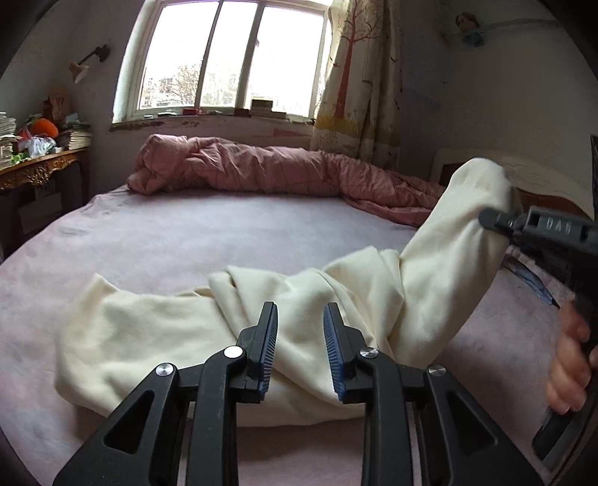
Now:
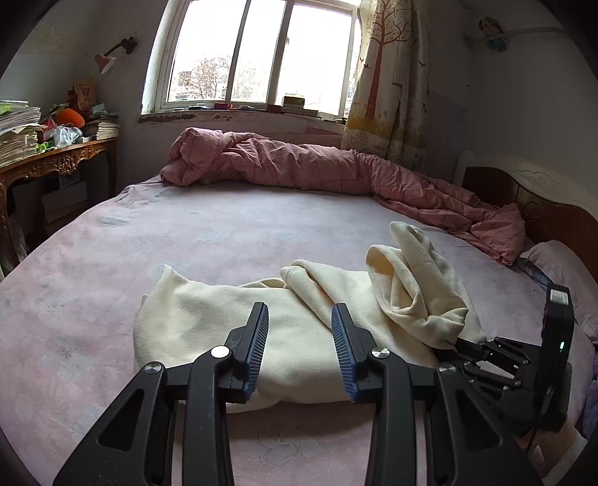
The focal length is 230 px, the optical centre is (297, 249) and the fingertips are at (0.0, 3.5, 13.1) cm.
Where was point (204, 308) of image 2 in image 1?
[122, 318]
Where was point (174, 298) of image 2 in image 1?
[100, 307]
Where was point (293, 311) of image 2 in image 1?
[209, 322]
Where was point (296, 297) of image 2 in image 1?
[216, 306]
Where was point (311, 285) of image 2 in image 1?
[230, 292]
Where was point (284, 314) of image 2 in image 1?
[199, 326]
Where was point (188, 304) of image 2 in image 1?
[109, 313]
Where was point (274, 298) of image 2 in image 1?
[196, 307]
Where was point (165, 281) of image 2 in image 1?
[91, 290]
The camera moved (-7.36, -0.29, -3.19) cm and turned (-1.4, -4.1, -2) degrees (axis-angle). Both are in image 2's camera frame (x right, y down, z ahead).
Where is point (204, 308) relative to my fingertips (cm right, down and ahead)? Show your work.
Same point in image 1: (122, 318)
Lens distortion: too large to triangulate
Depth: about 23.2 cm
Right of the camera: about -10.2 cm
Down from the camera: about 6.5 cm
From the fingertips = (right, down, depth) - fingertips = (-10.2, 6.5, 23.2) - (0.0, 3.5, 13.1) = (-10.2, 3.0, 10.1) cm
Between the fingers? no
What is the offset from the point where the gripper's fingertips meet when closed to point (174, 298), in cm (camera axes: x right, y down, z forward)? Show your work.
Same point in image 1: (100, 307)
Lens distortion: too large to triangulate
Depth: about 23.6 cm
Right of the camera: about -14.3 cm
Down from the camera: about 5.7 cm
From the fingertips = (right, down, depth) - fingertips = (-14.3, 5.7, 23.6) - (0.0, 3.5, 13.1) = (-14.3, 2.2, 10.5) cm
Between the fingers? no
